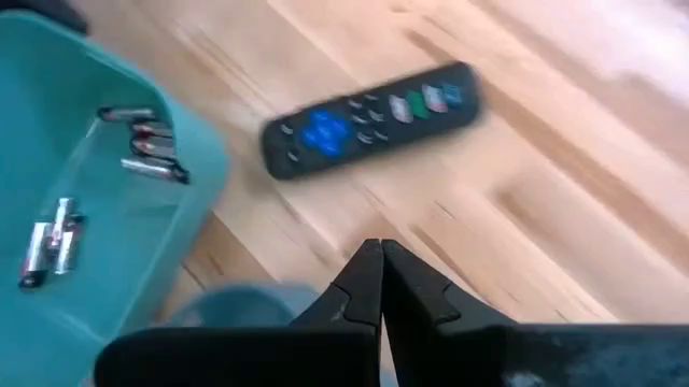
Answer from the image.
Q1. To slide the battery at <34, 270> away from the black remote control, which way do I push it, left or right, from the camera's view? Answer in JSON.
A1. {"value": "left"}

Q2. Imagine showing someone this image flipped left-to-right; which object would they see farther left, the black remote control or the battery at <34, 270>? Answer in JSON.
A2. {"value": "the black remote control"}

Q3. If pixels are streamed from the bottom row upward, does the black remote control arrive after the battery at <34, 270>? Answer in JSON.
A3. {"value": "yes"}

